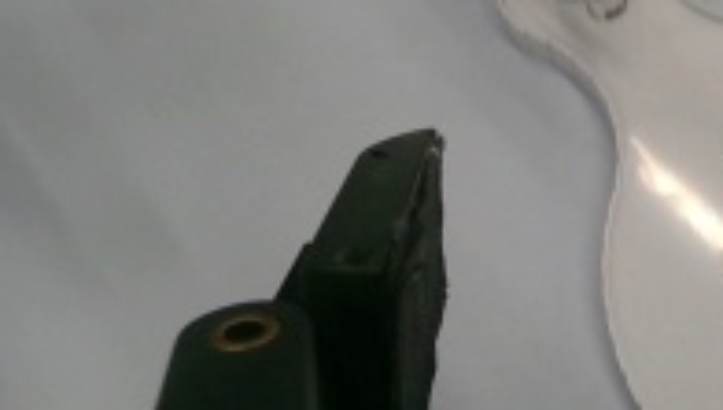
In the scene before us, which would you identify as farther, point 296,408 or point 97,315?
point 97,315

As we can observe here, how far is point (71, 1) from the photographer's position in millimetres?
381

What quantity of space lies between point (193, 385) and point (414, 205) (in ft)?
0.099

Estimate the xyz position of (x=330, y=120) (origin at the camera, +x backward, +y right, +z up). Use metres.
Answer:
(-0.315, -0.011, 0.033)

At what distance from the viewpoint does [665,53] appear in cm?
26.1

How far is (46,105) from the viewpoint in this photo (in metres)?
0.367

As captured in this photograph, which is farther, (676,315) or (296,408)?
(676,315)

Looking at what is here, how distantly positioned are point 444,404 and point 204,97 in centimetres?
15.8

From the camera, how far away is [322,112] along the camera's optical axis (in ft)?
1.040

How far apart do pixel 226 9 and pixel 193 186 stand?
78mm

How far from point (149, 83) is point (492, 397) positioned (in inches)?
7.60

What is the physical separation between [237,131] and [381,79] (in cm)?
6.1

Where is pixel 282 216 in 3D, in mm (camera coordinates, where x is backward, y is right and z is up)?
(-310, -28, -4)

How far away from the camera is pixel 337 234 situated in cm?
8.0

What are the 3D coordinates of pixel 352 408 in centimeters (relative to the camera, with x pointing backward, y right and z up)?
(-7.7, 0.0, -1.9)

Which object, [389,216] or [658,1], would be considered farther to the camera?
[658,1]

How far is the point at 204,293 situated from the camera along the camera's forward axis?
313 mm

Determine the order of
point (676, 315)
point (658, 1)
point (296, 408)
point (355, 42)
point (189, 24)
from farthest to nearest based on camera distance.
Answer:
1. point (189, 24)
2. point (355, 42)
3. point (658, 1)
4. point (676, 315)
5. point (296, 408)

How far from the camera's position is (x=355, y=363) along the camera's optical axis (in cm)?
7.6

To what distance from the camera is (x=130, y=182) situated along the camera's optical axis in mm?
340

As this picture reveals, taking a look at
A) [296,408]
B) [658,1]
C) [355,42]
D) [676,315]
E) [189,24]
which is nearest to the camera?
[296,408]

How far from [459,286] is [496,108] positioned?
0.066 metres

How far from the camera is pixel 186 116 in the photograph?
33.9 centimetres
